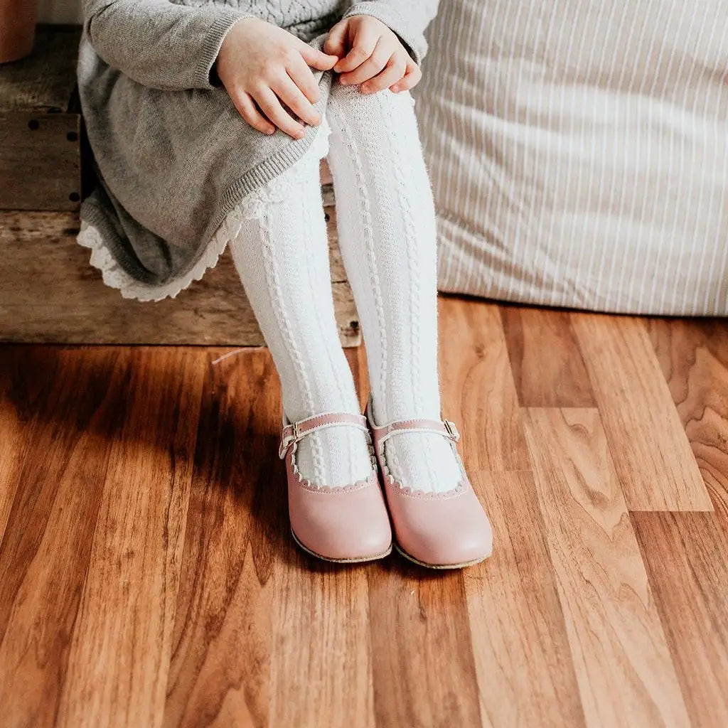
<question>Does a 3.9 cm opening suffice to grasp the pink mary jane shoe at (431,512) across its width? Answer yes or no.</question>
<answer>No</answer>
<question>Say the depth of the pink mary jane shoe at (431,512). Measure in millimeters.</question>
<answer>930</answer>
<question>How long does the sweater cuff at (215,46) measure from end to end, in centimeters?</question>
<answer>5.7</answer>
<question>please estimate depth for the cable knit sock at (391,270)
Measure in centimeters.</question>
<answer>95.6</answer>
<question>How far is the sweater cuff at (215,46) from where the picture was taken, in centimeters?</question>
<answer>91.1</answer>
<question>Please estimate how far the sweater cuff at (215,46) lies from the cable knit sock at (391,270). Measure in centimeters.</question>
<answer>19.3</answer>
